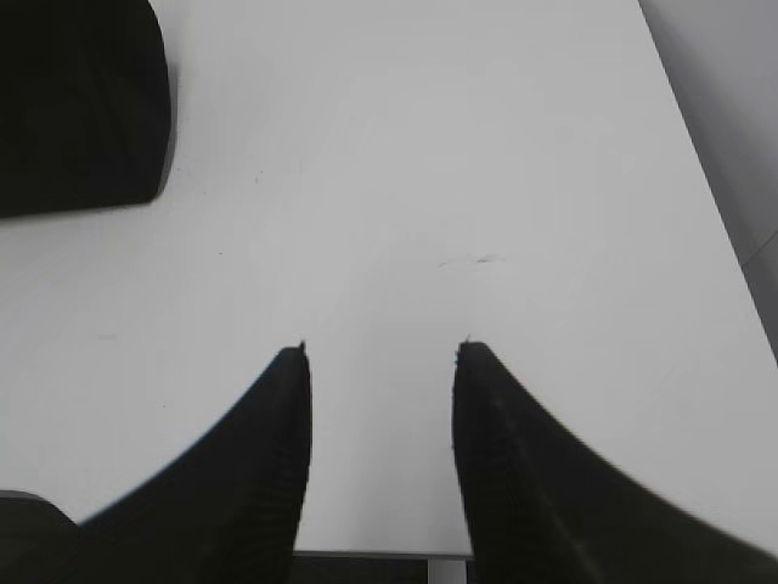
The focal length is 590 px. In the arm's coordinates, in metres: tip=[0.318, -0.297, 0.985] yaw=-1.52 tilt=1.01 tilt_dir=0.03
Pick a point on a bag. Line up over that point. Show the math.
Bag: pixel (73, 99)
Spot straight below the gripper: (366, 555)
Offset right in the picture ~ -0.165 m
Offset up in the picture ~ 0.221 m
Picture right, in the arm's axes = (cos(yaw), sin(yaw)) = (cos(-1.52), sin(-1.52)) = (0.051, -0.999)
Picture up, in the arm's axes = (-sin(yaw), cos(yaw)) = (0.999, 0.051)
Move = offset right * picture right + offset up * picture up = -0.165 * (0.051, -0.999) + 0.221 * (0.999, 0.051) = (0.212, 0.176) m
Target = tip + move = (0.318, -0.297) + (0.212, 0.176) = (0.530, -0.121) m
Length of the move = sqrt(0.212**2 + 0.176**2) = 0.276 m
Lined up to begin with (within 0.02 m)? 0.276 >= 0.02, so no
